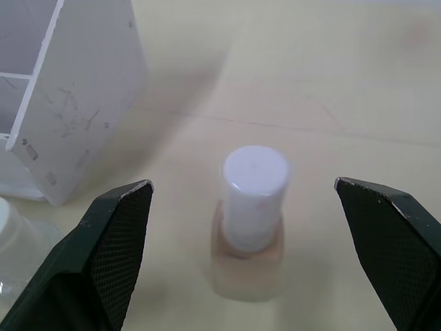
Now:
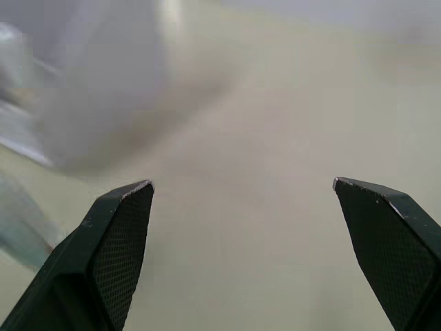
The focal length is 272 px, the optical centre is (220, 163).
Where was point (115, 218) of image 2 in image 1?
on the gripper
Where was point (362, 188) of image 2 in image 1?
on the gripper
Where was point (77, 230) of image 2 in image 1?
on the gripper
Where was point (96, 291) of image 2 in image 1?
on the gripper
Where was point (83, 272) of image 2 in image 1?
on the gripper
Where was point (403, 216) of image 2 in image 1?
on the gripper
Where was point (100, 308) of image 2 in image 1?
on the gripper
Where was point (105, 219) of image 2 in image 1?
on the gripper
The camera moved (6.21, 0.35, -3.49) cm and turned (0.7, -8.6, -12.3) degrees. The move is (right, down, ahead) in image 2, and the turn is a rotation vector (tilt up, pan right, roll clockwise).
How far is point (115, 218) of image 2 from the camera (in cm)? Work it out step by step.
Match in image 1: it moves with the camera, so can't triangulate
Depth by eye ≈ 6.7 cm
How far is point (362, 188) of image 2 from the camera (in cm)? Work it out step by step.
Match in image 1: it moves with the camera, so can't triangulate
Depth by eye ≈ 8.3 cm
